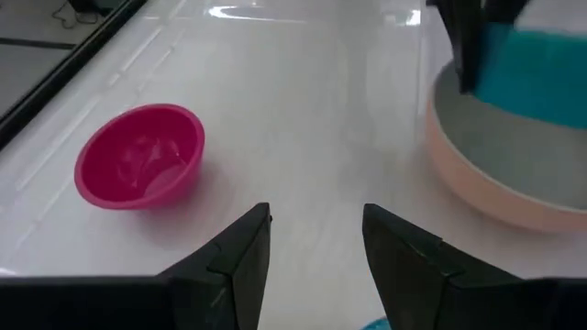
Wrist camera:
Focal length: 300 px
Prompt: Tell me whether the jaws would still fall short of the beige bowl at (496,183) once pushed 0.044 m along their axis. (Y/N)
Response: Y

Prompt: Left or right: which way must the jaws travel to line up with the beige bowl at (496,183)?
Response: The beige bowl at (496,183)? right.

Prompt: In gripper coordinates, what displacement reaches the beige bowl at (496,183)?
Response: The gripper should go 0.123 m to the right, 0.021 m down and 0.084 m forward.

